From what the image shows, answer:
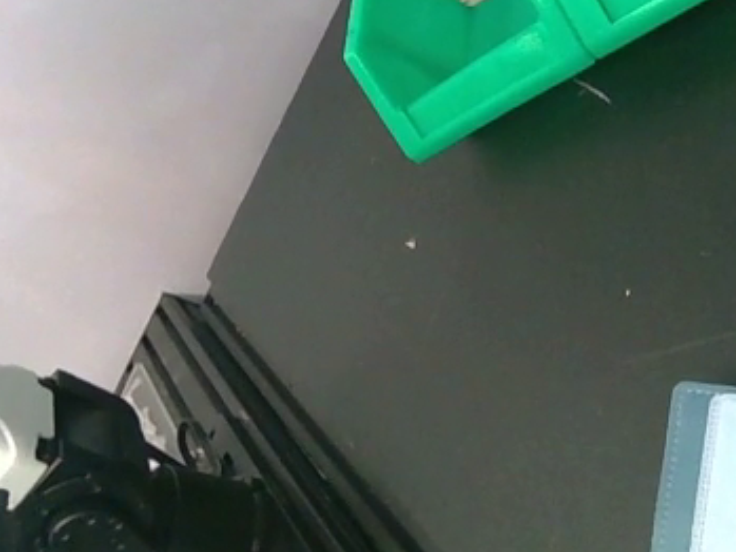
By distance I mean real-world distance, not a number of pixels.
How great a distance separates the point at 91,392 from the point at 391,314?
0.161 metres

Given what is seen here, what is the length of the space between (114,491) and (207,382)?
21.0cm

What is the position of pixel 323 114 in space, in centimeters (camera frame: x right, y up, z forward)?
(-3.3, 12.0, 61.2)

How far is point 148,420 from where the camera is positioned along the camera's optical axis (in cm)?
65.4

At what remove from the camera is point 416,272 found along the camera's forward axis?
452 mm

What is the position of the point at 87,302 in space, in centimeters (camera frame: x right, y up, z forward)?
(-24.3, -2.3, 72.2)

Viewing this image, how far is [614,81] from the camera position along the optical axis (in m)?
0.377

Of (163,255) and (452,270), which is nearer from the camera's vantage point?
(452,270)

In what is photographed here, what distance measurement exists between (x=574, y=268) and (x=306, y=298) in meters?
0.222

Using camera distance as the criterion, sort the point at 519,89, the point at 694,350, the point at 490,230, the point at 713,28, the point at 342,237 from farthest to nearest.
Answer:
the point at 342,237
the point at 490,230
the point at 519,89
the point at 713,28
the point at 694,350

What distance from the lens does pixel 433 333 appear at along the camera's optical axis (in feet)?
1.387

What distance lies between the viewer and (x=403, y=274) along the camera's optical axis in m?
0.460

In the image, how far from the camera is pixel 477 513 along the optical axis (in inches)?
14.08

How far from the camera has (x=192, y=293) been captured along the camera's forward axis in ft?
2.485

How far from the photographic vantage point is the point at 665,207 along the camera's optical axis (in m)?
0.331

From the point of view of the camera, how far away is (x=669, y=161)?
0.336 m

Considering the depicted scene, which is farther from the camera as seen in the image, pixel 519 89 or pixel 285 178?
pixel 285 178

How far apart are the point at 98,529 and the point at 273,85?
446 millimetres

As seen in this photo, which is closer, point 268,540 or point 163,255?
point 268,540

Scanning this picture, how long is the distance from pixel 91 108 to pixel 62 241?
11.4 cm

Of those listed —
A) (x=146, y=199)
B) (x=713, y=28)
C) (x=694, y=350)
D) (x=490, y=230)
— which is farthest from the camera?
(x=146, y=199)

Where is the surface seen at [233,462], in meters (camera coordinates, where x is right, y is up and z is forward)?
(-0.083, -0.115, 0.515)

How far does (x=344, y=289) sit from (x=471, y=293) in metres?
0.117
